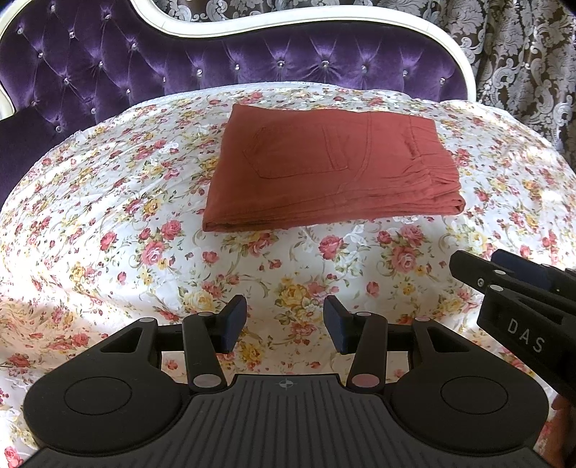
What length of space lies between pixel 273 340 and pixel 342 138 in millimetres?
241

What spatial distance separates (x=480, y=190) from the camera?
284mm

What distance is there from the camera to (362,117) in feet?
1.083

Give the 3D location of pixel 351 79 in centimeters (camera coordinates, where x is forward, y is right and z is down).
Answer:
(48.8, 14.0, -34.6)

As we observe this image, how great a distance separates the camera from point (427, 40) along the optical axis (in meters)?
0.410

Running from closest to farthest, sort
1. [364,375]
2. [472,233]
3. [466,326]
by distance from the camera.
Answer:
1. [364,375]
2. [466,326]
3. [472,233]

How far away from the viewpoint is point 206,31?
1.475 feet

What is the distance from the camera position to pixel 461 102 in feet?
1.544

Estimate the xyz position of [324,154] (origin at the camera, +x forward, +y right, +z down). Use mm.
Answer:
(287, 42, -96)

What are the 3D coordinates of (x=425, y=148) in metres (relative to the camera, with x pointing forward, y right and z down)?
(0.284, 0.171, -0.114)

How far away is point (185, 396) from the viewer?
0.181 ft

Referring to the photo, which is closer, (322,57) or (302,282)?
(302,282)

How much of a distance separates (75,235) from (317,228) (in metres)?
0.299

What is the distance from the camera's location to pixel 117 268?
24.3 cm

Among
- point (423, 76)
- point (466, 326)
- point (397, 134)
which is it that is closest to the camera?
point (466, 326)

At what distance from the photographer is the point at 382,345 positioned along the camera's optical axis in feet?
0.247

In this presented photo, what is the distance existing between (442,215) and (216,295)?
249 millimetres

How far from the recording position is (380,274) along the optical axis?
23.2 centimetres

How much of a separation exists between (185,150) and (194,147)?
14mm

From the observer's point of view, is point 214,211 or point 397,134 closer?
point 214,211

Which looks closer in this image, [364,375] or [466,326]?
[364,375]

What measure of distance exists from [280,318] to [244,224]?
0.094 meters

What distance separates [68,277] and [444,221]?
43.6 centimetres
